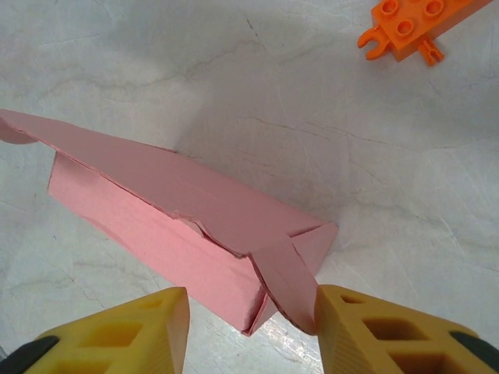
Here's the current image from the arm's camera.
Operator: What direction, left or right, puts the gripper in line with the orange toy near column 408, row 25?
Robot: right
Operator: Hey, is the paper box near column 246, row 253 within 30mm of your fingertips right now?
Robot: yep
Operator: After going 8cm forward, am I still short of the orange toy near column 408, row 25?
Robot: yep
